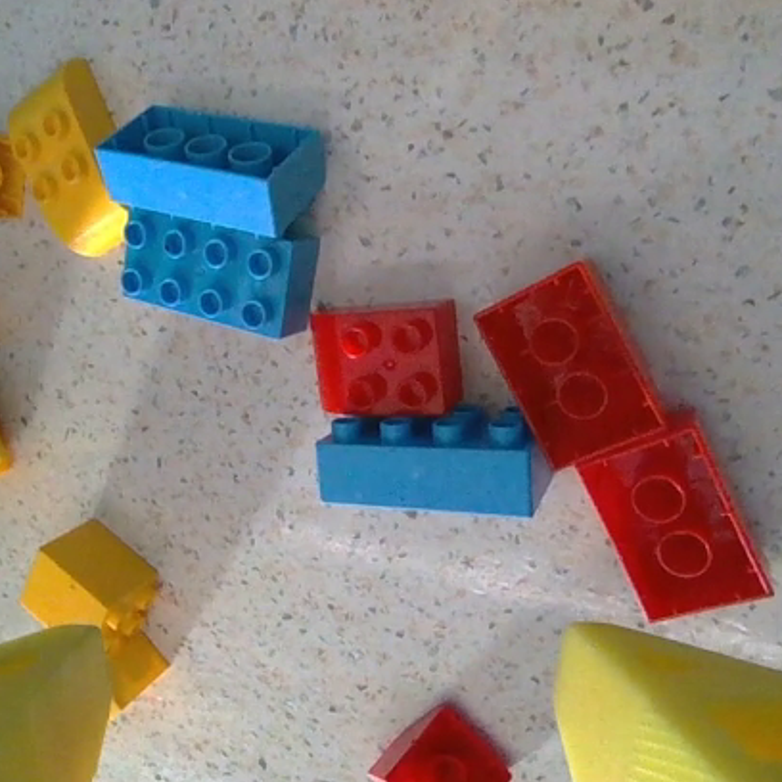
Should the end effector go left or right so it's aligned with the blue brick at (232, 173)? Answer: left
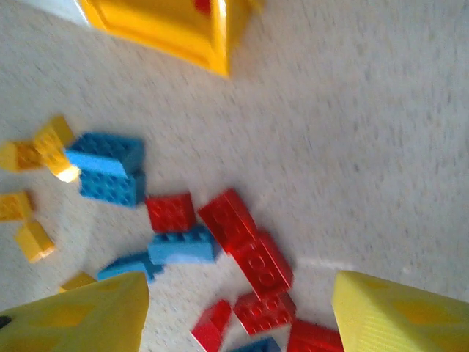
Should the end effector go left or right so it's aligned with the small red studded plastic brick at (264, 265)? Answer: right
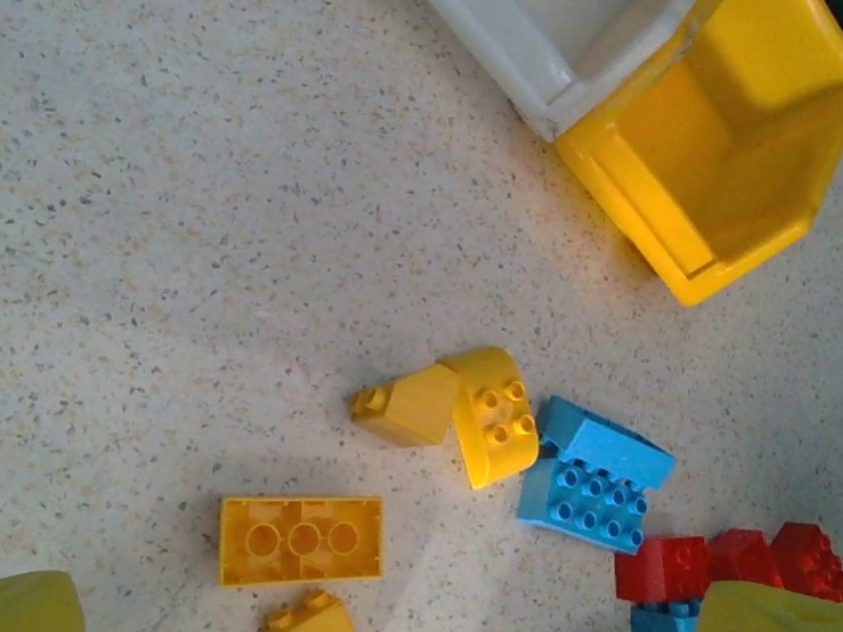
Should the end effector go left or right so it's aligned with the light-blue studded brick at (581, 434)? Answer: right
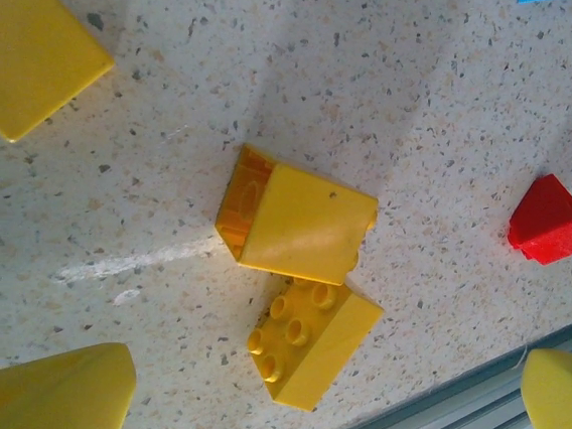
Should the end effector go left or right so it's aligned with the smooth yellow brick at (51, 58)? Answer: left
